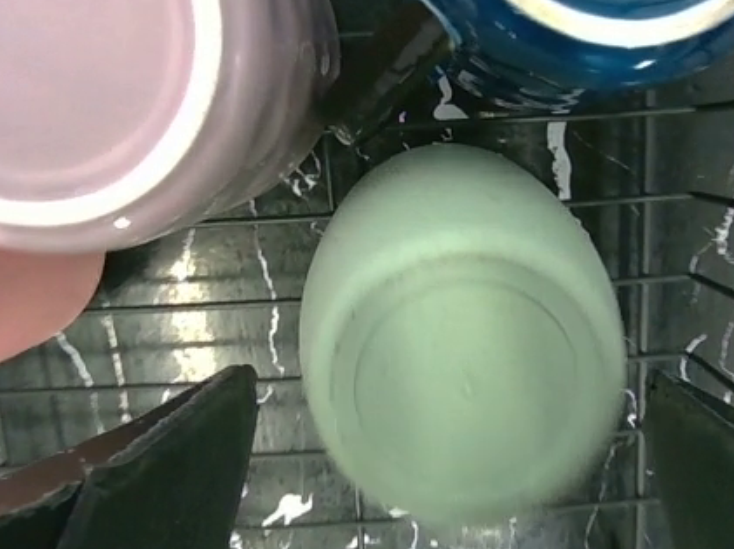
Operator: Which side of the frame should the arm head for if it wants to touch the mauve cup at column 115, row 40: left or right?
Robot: left
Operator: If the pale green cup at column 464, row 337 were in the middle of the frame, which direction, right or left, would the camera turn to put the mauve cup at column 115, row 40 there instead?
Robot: left
